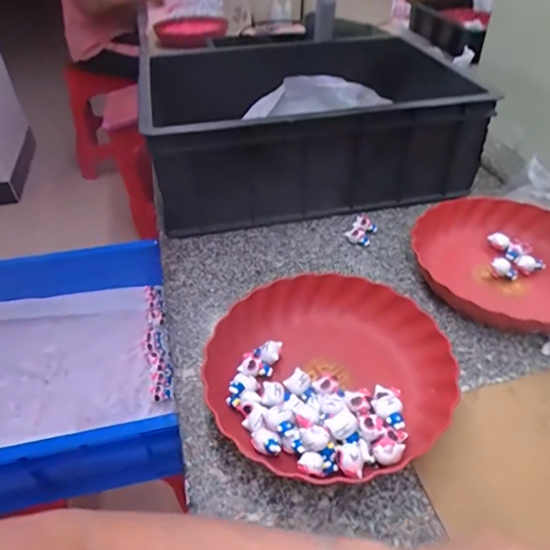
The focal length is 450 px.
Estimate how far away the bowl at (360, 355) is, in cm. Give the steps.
Edges: (201, 374), (458, 374)
True span ~ 26.8 cm
Apparent span = 458 - 201 = 257 px
Distance from the camera = focal length * true span / apparent span = 450 * 26.8 / 257 = 46.9 cm
